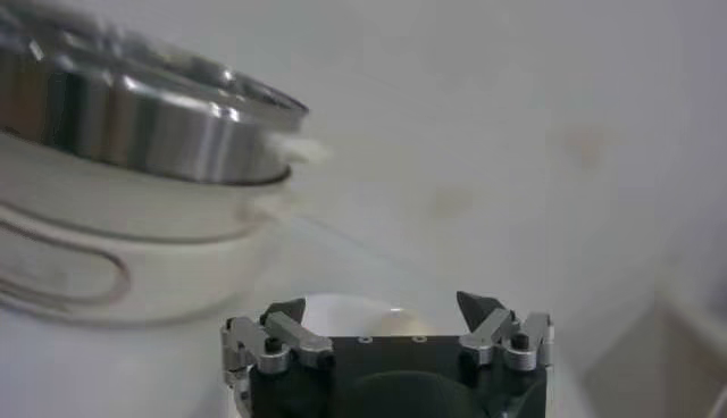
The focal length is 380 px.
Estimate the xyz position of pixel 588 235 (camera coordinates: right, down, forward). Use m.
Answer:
(0.348, 0.035, 0.589)

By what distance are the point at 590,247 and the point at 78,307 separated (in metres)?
0.654

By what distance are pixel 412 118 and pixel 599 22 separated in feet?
0.966

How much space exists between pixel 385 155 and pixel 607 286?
415mm

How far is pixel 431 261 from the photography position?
25.68 inches

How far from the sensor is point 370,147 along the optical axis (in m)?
0.640

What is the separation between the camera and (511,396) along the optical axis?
0.130 m

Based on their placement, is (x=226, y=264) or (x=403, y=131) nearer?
(x=226, y=264)

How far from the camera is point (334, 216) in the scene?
26.66 inches

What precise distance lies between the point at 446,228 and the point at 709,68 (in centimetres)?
42.2

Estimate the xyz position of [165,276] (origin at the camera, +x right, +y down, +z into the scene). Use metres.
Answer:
(-0.197, 0.061, 0.365)

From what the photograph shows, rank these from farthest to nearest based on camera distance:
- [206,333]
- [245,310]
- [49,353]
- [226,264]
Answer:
[226,264], [245,310], [206,333], [49,353]

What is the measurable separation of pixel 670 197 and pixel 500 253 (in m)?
0.257

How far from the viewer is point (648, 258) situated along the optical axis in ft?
1.892

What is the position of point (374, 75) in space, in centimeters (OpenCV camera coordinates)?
(1.1, -22.9, 62.6)

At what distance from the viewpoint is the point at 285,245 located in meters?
0.578

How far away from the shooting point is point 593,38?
0.538 meters

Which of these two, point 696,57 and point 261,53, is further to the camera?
point 261,53

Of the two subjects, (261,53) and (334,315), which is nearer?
(334,315)

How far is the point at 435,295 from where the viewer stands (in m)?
0.661

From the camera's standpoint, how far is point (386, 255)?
2.191ft

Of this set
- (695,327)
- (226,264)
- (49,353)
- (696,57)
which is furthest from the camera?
(695,327)

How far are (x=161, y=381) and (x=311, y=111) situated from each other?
48.2 cm
